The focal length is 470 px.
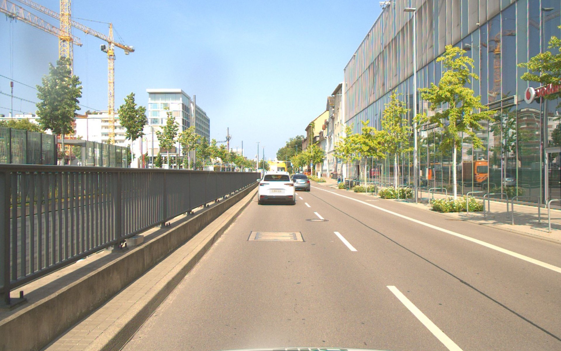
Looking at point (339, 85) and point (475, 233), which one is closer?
point (475, 233)

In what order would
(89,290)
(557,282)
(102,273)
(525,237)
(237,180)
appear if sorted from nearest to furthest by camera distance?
(89,290) → (102,273) → (557,282) → (525,237) → (237,180)

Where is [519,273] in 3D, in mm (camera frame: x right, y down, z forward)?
(3668, 1512, 7398)

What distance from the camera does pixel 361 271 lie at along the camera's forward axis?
291 inches

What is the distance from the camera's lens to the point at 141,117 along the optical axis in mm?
30197

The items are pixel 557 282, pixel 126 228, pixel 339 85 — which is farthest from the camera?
pixel 339 85

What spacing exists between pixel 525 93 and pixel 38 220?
70.6 feet

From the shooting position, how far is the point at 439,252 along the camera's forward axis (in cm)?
933

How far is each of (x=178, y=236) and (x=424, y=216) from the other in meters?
11.5

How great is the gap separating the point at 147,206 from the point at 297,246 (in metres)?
3.67

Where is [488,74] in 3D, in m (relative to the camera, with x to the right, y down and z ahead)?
(10.86, -4.99, 25.25)

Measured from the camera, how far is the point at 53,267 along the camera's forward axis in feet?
13.7

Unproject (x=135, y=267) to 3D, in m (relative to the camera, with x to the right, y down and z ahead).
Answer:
(-1.88, 1.14, 5.93)

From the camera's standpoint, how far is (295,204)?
74.4 ft

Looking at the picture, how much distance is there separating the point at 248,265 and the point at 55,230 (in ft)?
13.0

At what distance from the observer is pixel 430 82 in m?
20.7

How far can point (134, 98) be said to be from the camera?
30.2 m

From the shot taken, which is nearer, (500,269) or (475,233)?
(500,269)

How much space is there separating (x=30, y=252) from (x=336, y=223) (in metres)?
11.4

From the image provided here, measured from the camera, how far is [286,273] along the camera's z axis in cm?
721

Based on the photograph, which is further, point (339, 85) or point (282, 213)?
point (339, 85)

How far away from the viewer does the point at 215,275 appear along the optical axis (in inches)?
277

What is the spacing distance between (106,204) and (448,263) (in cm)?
576
